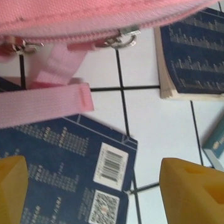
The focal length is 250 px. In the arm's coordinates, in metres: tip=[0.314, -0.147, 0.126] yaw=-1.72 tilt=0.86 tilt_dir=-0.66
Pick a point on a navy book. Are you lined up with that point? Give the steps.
Navy book: at (60, 156)
Spot straight below the gripper: (22, 157)
Error right in the image ≈ 0.029 m
Error up in the image ≈ 0.000 m
Image right, in the arm's axes = (cos(yaw), sin(yaw)) = (cos(-1.72), sin(-1.72)) = (-0.149, -0.989)
Image up, in the arm's axes = (-sin(yaw), cos(yaw)) = (0.989, -0.149)
Move = error right × image right + error up × image up = 0.029 × (-0.149, -0.989) + 0.000 × (0.989, -0.149) = (-0.004, -0.029) m
New position = tip + move = (0.314, -0.147) + (-0.004, -0.029) = (0.310, -0.176) m
Length of the move = √((-0.004)² + (-0.029)²) = 0.029 m
Lined up (within 0.02 m)? 0.029 ≥ 0.02, so no
